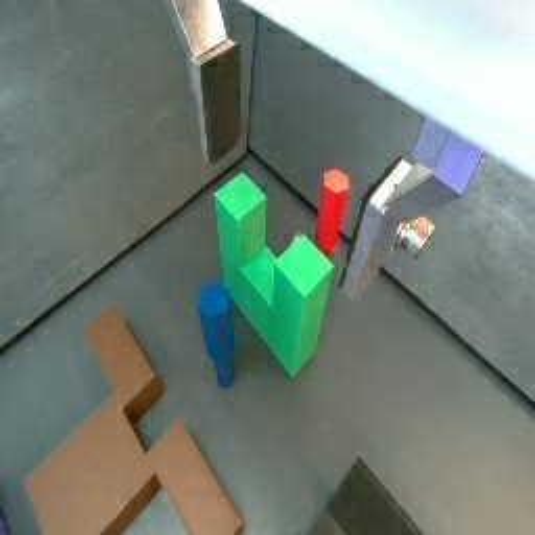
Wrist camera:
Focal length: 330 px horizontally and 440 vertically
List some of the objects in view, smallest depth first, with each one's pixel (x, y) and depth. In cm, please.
blue peg: [214, 304], 21.2 cm
dark gray metal block: [362, 504], 22.6 cm
brown block: [101, 477], 22.8 cm
green block: [283, 297], 24.1 cm
red hexagonal peg: [335, 184], 26.6 cm

